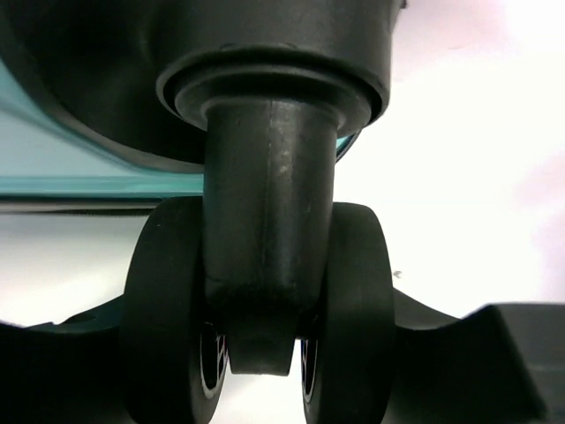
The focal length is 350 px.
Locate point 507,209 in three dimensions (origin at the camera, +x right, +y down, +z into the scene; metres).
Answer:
(0.191, -0.006, 0.293)

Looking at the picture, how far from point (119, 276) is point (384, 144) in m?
0.241

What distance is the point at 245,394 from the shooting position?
281mm

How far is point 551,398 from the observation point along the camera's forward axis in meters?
0.031

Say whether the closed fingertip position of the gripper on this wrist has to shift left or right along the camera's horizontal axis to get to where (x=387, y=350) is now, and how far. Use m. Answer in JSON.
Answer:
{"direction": "right", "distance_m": 0.025}

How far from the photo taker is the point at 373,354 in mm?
63

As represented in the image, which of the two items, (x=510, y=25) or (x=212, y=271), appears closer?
(x=212, y=271)

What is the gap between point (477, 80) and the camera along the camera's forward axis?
11.44 inches

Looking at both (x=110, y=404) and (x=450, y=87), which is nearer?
(x=110, y=404)

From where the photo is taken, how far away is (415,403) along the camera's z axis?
0.060 m

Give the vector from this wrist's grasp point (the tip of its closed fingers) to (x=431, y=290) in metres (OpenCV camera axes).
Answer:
(0.130, 0.046, 0.141)

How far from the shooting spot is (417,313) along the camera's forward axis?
0.076 meters

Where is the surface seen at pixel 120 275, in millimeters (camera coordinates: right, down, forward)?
(-131, 46, 273)

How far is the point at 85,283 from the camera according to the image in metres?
0.272

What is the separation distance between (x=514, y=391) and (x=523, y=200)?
12.51 inches

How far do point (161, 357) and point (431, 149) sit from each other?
28.2 cm

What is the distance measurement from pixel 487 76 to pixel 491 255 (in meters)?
0.153

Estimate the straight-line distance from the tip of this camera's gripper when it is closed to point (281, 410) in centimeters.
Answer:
19.6

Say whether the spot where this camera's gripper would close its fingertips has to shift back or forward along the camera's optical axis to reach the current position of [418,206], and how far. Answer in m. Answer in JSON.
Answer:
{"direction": "forward", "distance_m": 0.139}

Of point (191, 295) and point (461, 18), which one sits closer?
point (191, 295)

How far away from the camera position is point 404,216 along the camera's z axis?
288 millimetres

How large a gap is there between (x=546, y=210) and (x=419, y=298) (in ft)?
0.444

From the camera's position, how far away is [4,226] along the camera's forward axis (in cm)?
26.8

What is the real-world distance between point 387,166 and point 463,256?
0.333ft

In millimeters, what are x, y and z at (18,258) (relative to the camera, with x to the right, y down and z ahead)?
(-210, 33, 269)
